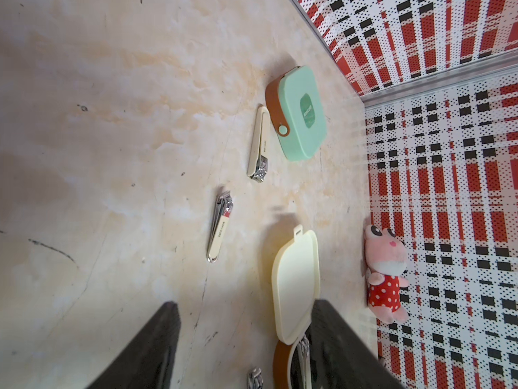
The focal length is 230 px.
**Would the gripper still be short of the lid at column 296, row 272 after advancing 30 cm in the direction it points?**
no

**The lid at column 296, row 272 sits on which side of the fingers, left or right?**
right

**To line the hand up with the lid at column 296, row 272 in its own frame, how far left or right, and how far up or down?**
right: 7.1 cm, then down: 15.0 cm

